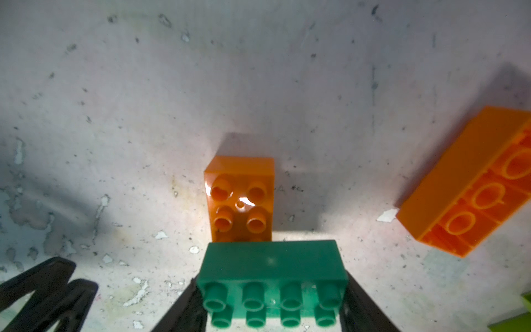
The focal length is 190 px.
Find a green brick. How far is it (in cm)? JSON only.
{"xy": [259, 280], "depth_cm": 7.5}
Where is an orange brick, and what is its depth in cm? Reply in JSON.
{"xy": [474, 188], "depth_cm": 8.6}
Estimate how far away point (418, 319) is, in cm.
16.2
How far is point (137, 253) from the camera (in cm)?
13.2
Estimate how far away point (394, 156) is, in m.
0.102
